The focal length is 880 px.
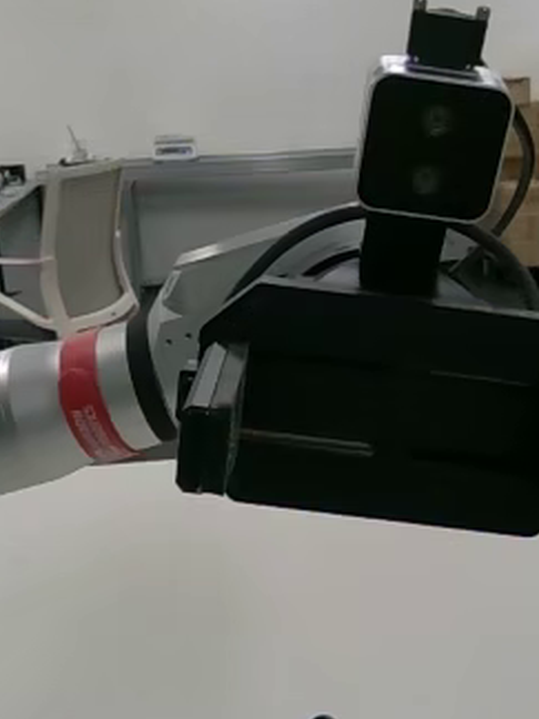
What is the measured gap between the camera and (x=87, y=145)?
4677 mm

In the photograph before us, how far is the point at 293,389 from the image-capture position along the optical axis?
0.251 m

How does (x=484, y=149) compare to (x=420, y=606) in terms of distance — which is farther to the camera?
(x=420, y=606)

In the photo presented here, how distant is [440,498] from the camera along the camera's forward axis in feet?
0.824

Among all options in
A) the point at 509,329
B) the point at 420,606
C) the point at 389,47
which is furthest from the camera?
the point at 389,47

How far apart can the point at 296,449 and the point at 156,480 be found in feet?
2.822

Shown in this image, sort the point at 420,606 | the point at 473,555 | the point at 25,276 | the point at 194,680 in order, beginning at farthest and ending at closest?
the point at 25,276, the point at 473,555, the point at 420,606, the point at 194,680

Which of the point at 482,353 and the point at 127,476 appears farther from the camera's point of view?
the point at 127,476

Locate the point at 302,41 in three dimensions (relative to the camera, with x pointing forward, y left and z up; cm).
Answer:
(462.8, -17.9, 169.9)

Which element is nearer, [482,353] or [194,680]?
[482,353]

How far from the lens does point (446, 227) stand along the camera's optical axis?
287 mm

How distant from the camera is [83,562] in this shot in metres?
0.908

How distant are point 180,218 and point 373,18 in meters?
1.493

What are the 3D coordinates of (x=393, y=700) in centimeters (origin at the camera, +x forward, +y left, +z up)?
(67.5, -9.7, -26.5)

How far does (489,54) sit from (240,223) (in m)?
1.646

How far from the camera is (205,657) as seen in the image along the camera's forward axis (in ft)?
2.438

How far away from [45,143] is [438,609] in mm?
4314

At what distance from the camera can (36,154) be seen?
15.301ft

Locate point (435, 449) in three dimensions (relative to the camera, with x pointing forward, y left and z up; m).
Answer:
(0.252, -0.048, -0.026)

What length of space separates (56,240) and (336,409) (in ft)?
8.820

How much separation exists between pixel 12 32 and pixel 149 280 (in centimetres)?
145.5

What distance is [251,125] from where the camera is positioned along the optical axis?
15.460 feet

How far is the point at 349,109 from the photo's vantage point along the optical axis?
4725mm
